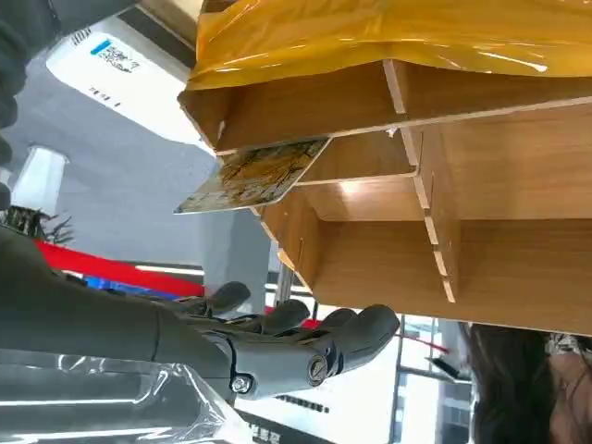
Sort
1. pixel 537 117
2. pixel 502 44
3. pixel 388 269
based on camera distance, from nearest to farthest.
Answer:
pixel 502 44 → pixel 537 117 → pixel 388 269

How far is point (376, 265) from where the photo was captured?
26.4 cm

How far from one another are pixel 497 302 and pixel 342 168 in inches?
4.70

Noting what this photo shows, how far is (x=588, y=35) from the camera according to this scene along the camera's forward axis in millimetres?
113

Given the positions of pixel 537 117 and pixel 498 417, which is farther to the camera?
pixel 498 417

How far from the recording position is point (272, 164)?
0.165 meters

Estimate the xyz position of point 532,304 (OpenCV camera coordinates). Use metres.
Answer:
(0.124, 0.044, 0.215)

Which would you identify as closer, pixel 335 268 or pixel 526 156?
pixel 526 156

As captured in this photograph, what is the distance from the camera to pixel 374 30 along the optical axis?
5.16 inches

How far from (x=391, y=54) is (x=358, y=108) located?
3.1 cm

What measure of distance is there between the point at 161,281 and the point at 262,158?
1007 mm

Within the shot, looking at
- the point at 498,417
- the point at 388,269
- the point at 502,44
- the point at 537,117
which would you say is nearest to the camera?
the point at 502,44

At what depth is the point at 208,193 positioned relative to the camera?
16.6 cm

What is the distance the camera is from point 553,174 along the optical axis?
0.200m

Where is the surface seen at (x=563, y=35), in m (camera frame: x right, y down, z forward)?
(0.075, -0.052, 0.115)

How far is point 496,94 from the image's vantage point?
134mm

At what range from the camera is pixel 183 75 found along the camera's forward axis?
23.1cm

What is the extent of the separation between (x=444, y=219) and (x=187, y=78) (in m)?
0.164

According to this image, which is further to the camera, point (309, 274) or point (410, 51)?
point (309, 274)

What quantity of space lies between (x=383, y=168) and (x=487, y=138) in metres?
0.060

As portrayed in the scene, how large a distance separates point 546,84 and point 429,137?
55 mm

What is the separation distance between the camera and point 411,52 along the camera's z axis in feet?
0.426

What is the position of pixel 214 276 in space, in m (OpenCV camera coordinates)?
(-0.261, 0.172, 1.261)
